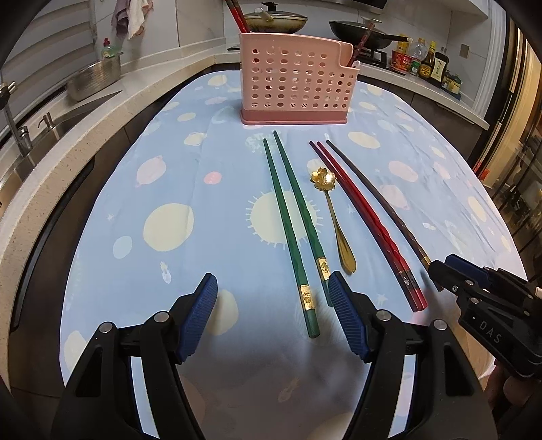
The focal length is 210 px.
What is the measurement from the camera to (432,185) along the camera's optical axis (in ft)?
0.775

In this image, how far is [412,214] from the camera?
0.202m

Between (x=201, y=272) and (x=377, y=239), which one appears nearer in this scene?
(x=201, y=272)

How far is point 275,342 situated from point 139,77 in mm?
727

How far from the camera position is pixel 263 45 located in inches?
7.94

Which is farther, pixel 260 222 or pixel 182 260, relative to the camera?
pixel 260 222

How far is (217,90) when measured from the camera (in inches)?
16.15

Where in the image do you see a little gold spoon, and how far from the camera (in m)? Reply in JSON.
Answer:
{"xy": [334, 217], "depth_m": 0.194}

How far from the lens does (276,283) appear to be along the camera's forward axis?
0.502ft

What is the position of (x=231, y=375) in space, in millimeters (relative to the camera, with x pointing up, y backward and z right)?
(-104, -109, -27)

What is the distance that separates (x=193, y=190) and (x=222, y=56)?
682 mm

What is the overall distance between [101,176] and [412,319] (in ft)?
1.471

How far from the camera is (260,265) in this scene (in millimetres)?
161

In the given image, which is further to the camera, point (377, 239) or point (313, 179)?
point (313, 179)

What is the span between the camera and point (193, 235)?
17.6cm

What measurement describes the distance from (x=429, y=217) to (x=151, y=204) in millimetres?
320

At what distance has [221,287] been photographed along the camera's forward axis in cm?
14.9

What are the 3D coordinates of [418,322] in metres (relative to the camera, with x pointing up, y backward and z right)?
(-0.087, -0.128, 0.124)
